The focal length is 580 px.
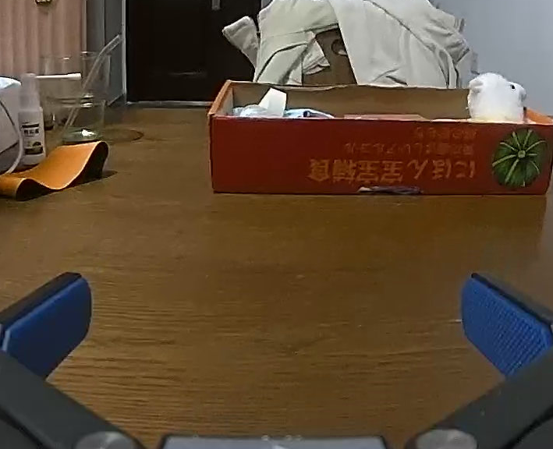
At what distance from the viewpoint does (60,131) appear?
68.5cm

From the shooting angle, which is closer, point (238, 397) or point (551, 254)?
point (238, 397)

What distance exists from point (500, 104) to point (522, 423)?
53.7 cm

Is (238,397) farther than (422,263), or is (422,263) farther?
(422,263)

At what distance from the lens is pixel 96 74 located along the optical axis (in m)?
0.678

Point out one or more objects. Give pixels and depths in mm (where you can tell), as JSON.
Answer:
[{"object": "glass", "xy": [82, 98]}, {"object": "white plush toy", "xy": [497, 98], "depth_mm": 551}, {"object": "spray bottle", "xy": [31, 121], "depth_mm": 572}, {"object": "red cardboard box", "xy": [382, 153], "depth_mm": 511}]

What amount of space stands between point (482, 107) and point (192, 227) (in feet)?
1.032

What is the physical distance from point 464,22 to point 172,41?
3190 mm

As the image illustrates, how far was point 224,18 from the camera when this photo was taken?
478.5 centimetres

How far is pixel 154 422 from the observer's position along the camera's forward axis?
240mm

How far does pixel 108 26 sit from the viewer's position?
4.337 metres

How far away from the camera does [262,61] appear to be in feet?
4.595

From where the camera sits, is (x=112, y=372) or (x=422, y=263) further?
(x=422, y=263)

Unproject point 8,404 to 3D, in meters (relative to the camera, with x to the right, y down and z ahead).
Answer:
(-0.036, 0.025, 0.070)

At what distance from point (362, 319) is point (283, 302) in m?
0.049

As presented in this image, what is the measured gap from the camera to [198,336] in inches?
12.14

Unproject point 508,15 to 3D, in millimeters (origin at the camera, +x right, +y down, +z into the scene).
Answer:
(804, -697, 1805)

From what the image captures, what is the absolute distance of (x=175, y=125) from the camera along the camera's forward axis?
778 mm
